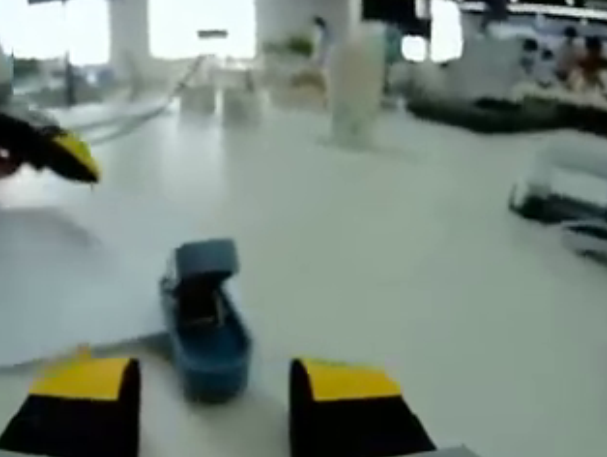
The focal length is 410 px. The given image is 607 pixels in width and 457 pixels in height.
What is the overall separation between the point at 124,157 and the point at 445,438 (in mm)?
330

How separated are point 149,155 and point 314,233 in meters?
0.188

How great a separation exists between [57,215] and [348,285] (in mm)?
177

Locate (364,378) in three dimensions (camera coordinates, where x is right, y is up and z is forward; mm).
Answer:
(17, -38, 100)

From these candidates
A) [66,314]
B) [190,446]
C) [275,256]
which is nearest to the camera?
[190,446]

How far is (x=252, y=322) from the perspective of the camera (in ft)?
0.554

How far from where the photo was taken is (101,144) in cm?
36.9

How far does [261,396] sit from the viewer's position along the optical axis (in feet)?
0.438

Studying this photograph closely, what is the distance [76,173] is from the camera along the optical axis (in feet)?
0.757

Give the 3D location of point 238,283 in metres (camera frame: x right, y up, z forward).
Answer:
(-0.030, -0.026, 0.193)

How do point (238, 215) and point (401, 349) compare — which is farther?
point (238, 215)

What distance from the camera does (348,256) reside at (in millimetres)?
235

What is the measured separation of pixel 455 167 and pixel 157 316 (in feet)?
1.279

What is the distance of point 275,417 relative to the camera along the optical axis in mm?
126

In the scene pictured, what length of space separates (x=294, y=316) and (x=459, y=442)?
89mm

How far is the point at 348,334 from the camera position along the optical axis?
0.564ft

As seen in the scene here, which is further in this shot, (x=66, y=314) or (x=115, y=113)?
(x=115, y=113)

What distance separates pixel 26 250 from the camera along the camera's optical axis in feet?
0.592

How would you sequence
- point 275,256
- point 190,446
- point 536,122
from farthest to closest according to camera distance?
point 536,122 → point 275,256 → point 190,446

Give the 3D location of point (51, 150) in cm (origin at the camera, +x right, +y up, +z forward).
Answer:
(-16.2, 4.9, 22.7)

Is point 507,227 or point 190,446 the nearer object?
point 190,446

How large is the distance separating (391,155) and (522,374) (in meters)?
0.333

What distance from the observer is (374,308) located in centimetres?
19.1
